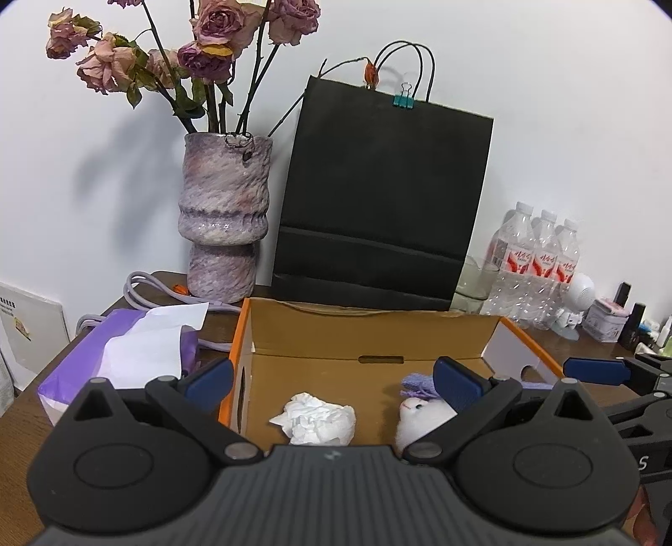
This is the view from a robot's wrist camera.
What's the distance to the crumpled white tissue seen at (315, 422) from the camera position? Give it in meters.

About 0.218 meters from the camera.

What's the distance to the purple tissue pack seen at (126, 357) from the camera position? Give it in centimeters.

About 18.8 centimeters from the camera.

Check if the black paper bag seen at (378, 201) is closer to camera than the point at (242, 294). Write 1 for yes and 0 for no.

1

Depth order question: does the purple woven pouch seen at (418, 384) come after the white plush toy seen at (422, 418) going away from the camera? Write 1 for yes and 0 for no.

1

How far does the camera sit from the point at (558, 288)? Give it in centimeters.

Somewhere near 50.0 centimeters.

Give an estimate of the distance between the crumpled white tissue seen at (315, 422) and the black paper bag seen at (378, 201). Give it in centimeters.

It's about 27.8 centimeters.

